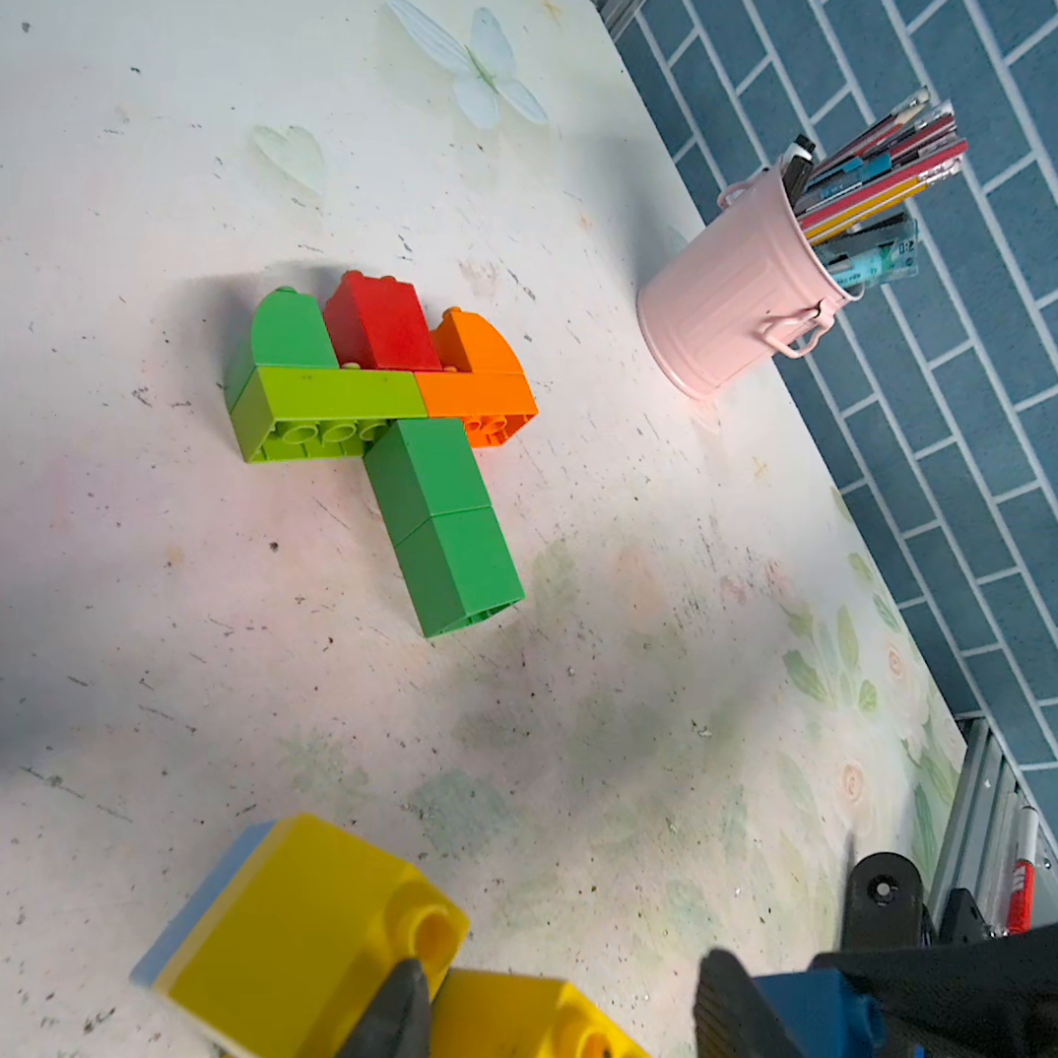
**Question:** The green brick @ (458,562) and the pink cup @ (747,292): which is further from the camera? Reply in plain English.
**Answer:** Between the green brick @ (458,562) and the pink cup @ (747,292), the object deeper in the scene is the pink cup.

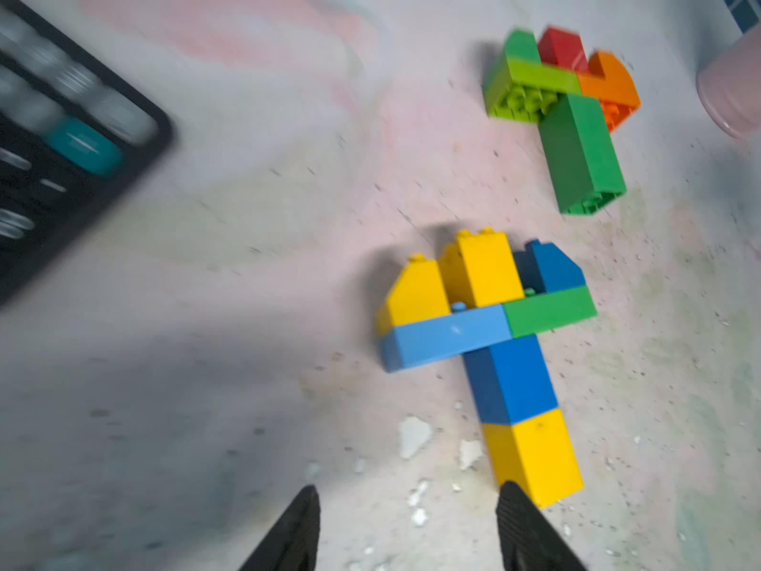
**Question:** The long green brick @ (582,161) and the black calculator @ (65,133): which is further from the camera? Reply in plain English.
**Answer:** Between the long green brick @ (582,161) and the black calculator @ (65,133), the object deeper in the scene is the long green brick.

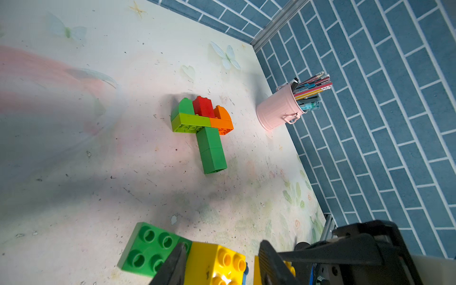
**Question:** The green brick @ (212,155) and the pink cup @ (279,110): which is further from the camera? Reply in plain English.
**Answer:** Between the green brick @ (212,155) and the pink cup @ (279,110), the object deeper in the scene is the pink cup.

